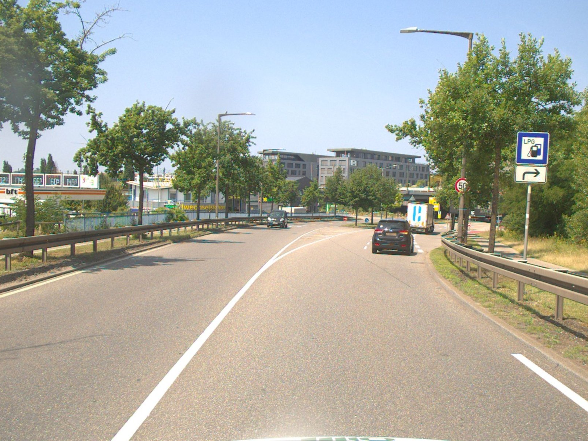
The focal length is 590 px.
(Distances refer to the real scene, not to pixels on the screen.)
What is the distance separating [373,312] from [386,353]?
303 cm

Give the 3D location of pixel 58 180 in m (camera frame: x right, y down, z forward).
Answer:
(-19.86, -3.20, 50.78)

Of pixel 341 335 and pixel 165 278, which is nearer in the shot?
pixel 341 335

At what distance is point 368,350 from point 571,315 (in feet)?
13.2

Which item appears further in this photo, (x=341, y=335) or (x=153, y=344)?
(x=341, y=335)

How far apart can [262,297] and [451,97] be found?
8.19m

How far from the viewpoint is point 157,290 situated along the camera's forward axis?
11927 mm

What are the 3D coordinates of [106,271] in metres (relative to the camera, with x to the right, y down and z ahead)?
(-4.66, 1.21, 14.97)

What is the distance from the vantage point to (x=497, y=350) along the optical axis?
23.1 ft

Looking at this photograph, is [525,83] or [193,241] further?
[193,241]

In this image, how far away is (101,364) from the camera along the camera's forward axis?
20.1 feet

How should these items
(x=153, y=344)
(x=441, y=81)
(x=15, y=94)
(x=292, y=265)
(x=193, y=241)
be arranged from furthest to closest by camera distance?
(x=193, y=241) → (x=292, y=265) → (x=441, y=81) → (x=15, y=94) → (x=153, y=344)

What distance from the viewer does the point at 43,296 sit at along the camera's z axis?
10.7m

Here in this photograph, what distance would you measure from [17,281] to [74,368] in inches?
262

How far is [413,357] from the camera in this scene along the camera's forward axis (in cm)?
660

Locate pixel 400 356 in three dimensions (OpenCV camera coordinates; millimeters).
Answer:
(1176, 1438, 6555)

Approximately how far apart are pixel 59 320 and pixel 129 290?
10.4 ft

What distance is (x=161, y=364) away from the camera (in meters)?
6.17

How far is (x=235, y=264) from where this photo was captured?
17820 millimetres

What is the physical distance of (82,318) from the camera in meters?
8.64

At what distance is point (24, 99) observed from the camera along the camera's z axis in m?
15.0

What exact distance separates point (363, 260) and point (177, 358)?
1554 cm

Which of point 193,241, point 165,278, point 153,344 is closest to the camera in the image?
point 153,344
